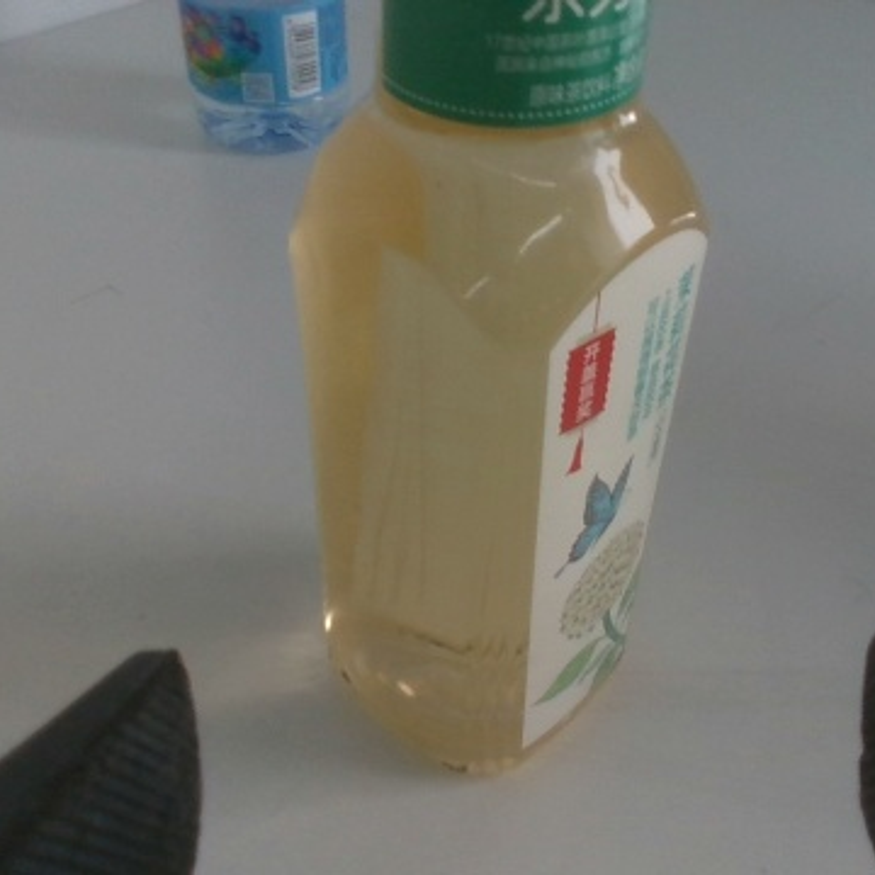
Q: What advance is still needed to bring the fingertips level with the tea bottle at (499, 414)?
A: The tea bottle at (499, 414) is 0.066 m ahead.
